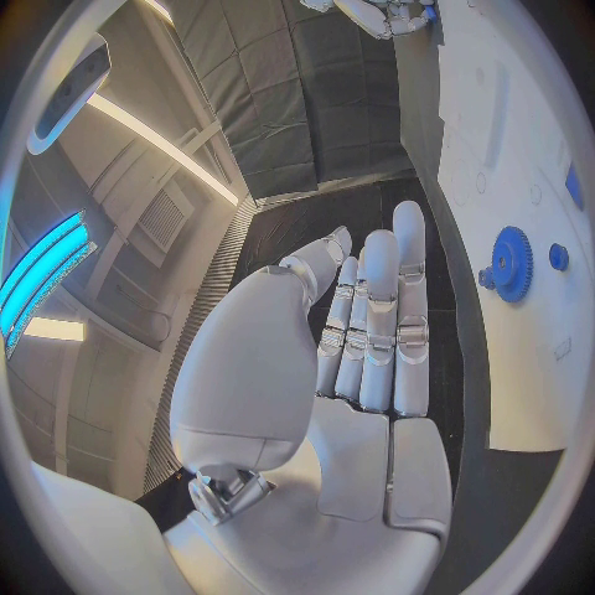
(1) Would you say point 387,174 lies more than 60cm from where the camera is? Write 1 for yes and 0 for no.
Solution: 1
(2) Distance of point 317,150 from camera < 46cm? Write 1 for yes and 0 for no.
Solution: 0
(3) farther from camera: point 449,242 or point 203,136?
Solution: Point 203,136 is deeper.
(4) For point 258,196 and point 309,177, whose distance to the camera is larger?
Solution: Point 258,196 is farther.
(5) What distance separates point 155,316 from the camera in cm?
Solution: 124.7cm.
